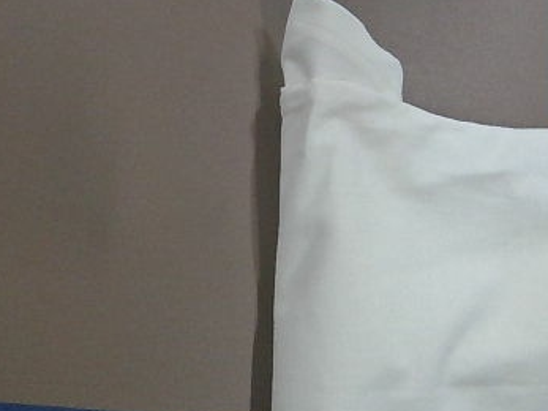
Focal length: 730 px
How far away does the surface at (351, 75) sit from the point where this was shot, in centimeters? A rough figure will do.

33

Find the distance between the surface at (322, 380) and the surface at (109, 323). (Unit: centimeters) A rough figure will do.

9

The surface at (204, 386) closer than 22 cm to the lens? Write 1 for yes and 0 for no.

0

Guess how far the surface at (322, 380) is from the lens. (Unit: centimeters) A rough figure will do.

30

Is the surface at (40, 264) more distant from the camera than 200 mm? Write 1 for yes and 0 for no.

1

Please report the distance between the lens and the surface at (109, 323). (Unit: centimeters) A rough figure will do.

29

